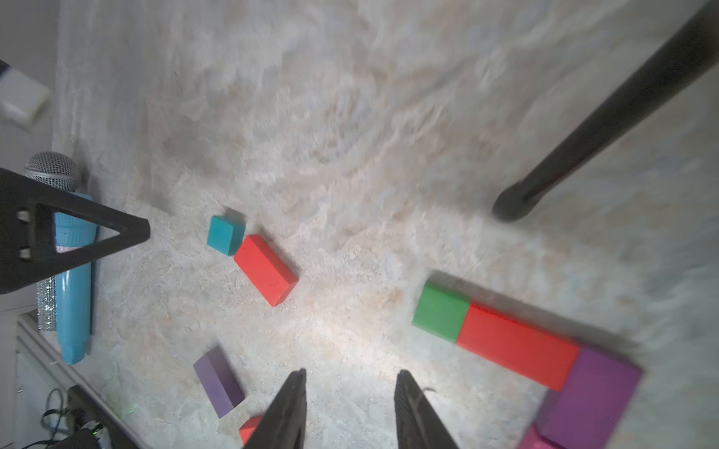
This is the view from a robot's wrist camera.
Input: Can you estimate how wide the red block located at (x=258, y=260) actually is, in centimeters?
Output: About 3.4 centimeters across.
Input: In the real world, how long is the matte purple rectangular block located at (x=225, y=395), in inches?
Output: I'd put the matte purple rectangular block located at (x=225, y=395) at 2.4 inches.
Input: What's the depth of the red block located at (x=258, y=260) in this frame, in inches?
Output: Approximately 9.2 inches.
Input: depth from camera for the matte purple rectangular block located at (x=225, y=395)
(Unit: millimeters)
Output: 261 millimeters from the camera.
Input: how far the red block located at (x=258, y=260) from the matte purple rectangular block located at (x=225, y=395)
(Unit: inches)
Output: That's roughly 5.6 inches.
